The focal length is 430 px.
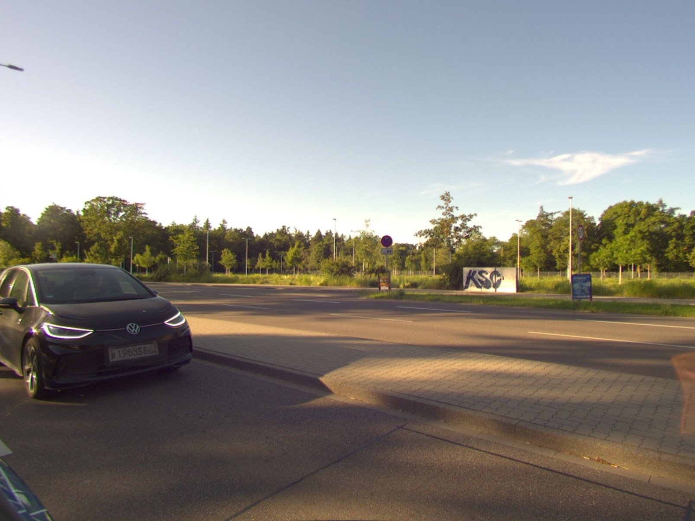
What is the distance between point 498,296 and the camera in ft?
70.9

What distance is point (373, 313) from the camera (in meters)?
13.9

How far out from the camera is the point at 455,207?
29.1 meters

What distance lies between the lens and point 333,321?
11.7 m

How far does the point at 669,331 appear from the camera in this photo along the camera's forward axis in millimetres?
9504

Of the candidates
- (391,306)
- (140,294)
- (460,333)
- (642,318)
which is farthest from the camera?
(391,306)

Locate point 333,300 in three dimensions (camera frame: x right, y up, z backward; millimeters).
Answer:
(-654, -1835, -20449)

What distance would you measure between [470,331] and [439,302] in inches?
364

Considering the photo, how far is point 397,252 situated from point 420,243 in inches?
315

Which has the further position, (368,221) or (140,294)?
(368,221)

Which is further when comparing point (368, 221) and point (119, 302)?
point (368, 221)

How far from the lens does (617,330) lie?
32.0ft

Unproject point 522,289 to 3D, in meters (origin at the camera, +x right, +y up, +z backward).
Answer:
(9.90, -1.59, -24.53)

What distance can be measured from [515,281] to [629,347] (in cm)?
1746

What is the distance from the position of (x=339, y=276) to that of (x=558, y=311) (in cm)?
2059

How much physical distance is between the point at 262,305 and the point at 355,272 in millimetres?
17683

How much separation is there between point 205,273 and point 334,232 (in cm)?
1898

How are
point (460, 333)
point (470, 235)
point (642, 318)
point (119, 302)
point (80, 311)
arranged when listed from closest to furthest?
point (80, 311)
point (119, 302)
point (460, 333)
point (642, 318)
point (470, 235)

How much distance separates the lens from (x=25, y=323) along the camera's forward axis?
519 cm

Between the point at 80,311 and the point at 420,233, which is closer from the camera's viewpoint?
the point at 80,311

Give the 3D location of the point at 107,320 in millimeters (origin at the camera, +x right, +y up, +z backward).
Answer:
(-2919, -709, -5262)

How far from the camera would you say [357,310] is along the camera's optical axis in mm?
15059

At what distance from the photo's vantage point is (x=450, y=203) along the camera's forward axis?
28956 millimetres
